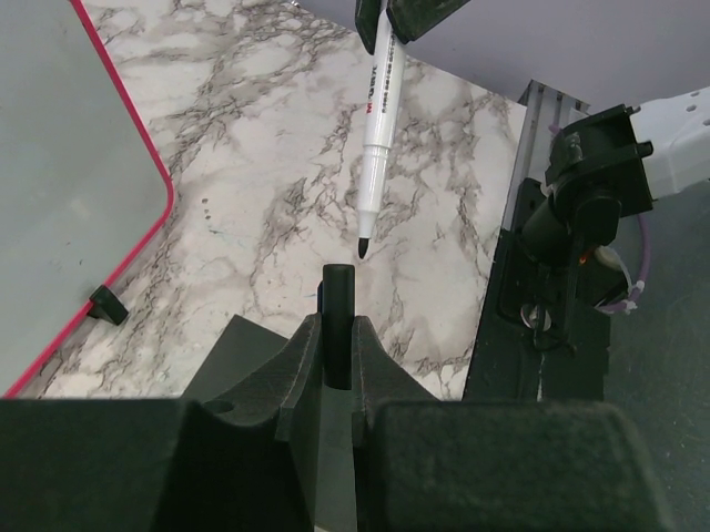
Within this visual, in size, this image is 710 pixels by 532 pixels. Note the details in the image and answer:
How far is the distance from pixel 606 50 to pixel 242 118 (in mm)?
476

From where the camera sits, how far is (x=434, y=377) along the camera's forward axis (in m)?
0.35

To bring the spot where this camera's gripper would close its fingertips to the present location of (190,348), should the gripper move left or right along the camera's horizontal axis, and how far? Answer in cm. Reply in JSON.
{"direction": "left", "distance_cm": 11.8}

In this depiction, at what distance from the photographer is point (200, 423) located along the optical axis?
0.04 m

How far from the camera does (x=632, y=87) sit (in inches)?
23.04

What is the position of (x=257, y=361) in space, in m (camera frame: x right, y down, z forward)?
(-0.070, 0.063, 0.303)

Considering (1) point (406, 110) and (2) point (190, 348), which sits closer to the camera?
(2) point (190, 348)

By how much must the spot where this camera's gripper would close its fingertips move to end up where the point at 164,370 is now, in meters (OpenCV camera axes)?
(-0.132, 0.052, 0.160)

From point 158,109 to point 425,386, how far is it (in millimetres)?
379

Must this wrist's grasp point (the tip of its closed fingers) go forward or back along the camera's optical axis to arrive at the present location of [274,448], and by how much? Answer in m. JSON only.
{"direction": "back", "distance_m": 0.102}

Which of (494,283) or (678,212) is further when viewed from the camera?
(678,212)

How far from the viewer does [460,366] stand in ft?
1.20

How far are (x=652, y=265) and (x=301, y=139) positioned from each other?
0.41 meters

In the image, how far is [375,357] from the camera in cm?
10.6

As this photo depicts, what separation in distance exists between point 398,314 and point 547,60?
17.88 inches

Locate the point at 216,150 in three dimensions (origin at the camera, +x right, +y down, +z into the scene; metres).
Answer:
(-0.141, -0.121, 0.431)

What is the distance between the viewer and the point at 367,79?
1.816 feet

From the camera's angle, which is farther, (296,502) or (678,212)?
(678,212)

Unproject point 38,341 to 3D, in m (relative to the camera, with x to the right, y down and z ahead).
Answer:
(-0.202, 0.045, 0.271)

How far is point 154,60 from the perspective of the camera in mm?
481

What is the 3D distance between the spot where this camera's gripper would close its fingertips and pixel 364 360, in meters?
0.05

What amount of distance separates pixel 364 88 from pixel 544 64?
265mm

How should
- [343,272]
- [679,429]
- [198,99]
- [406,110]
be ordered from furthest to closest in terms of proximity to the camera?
[406,110], [198,99], [679,429], [343,272]

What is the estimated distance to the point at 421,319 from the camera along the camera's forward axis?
0.38 metres

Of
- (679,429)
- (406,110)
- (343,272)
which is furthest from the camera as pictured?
(406,110)

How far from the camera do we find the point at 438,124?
53.6cm

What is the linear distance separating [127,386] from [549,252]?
1.222 ft
